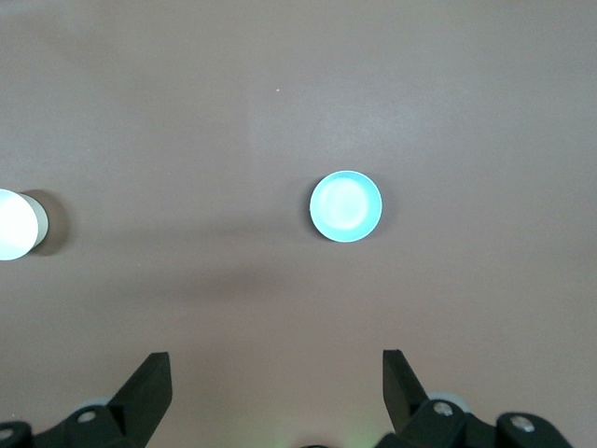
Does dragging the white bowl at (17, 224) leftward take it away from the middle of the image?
Yes.

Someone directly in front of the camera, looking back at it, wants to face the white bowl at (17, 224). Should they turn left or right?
Right.

